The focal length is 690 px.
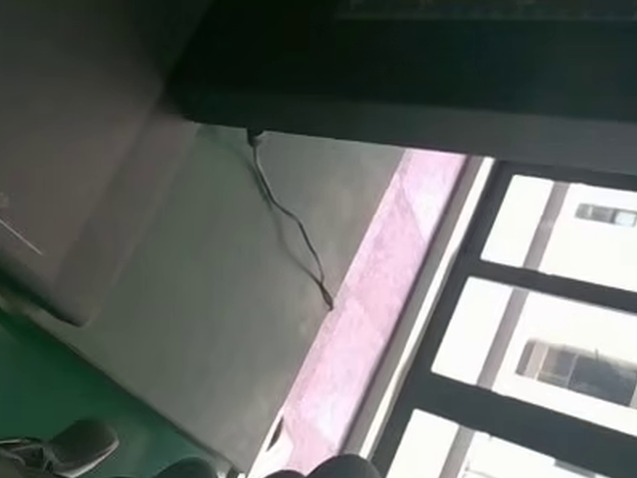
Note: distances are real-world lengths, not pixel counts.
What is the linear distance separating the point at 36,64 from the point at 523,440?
2.892 meters

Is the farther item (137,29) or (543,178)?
(543,178)

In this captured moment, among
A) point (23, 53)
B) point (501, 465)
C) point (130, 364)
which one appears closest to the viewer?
point (23, 53)

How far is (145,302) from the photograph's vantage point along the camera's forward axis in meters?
0.495

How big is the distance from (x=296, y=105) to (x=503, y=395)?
111.43 inches

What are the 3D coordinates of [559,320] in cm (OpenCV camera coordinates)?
(100.4, 35.5, 315.1)

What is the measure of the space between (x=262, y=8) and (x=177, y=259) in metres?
0.194

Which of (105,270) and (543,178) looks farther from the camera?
(543,178)

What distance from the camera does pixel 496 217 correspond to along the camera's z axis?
11.285ft

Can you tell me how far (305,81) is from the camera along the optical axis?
0.380m

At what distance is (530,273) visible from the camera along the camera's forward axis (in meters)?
3.277

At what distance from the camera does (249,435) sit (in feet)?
2.192

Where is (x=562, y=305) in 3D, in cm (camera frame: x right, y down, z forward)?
(102.4, 29.6, 318.1)

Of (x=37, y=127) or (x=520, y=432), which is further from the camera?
(x=520, y=432)

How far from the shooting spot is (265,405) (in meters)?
0.681

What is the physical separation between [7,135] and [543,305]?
3098 mm

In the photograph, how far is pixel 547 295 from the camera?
3217 millimetres

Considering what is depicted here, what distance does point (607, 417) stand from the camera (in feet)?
9.557

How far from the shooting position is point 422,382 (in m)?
3.107

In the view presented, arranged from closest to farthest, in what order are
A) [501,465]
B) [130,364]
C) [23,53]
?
[23,53]
[130,364]
[501,465]

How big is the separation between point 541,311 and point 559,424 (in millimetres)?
507

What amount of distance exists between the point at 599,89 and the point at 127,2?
0.239 meters

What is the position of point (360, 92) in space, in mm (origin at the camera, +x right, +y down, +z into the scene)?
(19, -73, 363)
